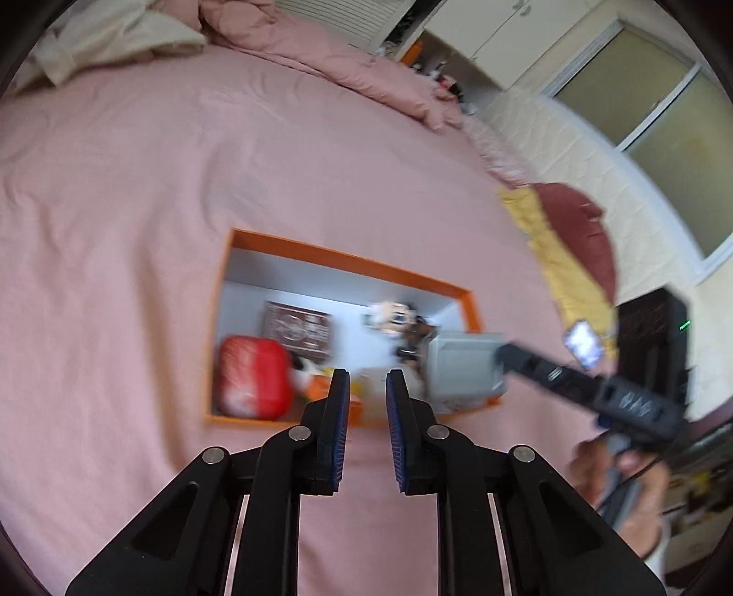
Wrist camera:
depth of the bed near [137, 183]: 208 mm
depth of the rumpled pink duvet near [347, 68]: 649 mm
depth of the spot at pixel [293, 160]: 361 mm
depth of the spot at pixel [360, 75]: 671 mm
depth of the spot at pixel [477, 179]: 802 mm
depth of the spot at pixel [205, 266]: 218 mm
